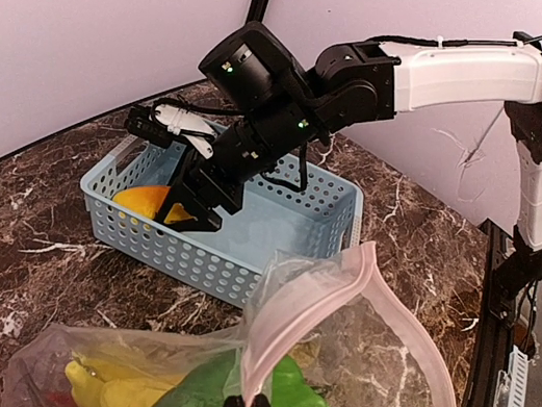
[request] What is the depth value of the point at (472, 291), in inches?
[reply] It's roughly 20.9 inches from the lens.
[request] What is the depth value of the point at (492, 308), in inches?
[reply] It's roughly 19.8 inches from the lens.
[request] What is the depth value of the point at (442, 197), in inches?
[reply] It's roughly 30.9 inches from the lens.
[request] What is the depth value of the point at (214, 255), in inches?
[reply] It's roughly 12.9 inches from the lens.
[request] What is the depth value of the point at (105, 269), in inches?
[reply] It's roughly 14.1 inches from the lens.
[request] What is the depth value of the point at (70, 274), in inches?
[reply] It's roughly 13.3 inches from the lens.
